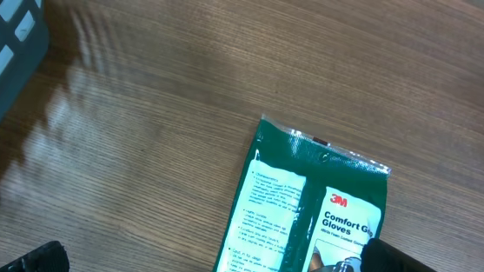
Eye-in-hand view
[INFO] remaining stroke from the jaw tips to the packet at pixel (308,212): 12.6 cm
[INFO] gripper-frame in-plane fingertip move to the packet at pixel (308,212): right by 7.9 cm; down by 7.7 cm
